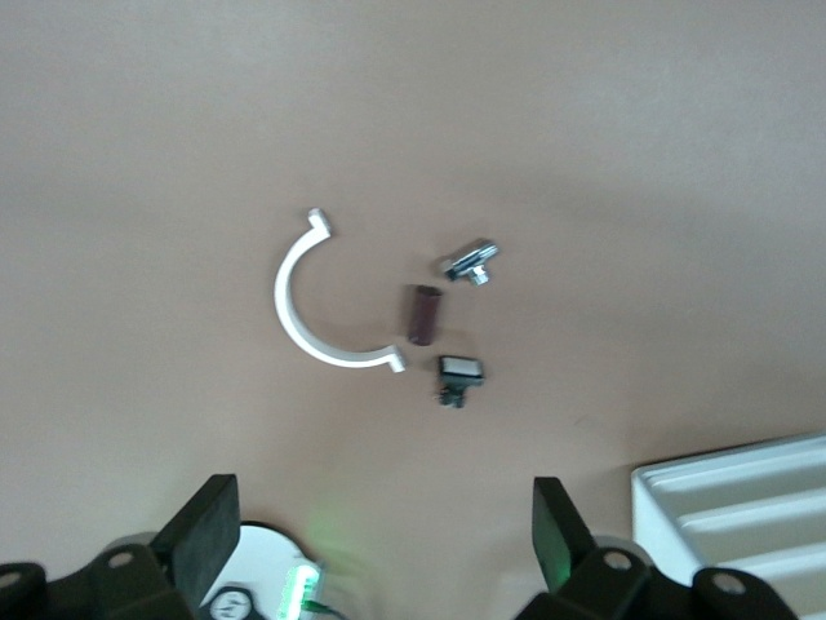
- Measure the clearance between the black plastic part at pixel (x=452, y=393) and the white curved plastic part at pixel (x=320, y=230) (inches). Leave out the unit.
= 1.6
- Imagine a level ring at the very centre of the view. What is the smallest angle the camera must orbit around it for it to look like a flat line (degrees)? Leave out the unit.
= 67
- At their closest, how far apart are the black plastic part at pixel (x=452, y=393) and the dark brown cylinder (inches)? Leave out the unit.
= 1.3
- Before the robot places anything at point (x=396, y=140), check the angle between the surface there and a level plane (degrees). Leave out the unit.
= 0
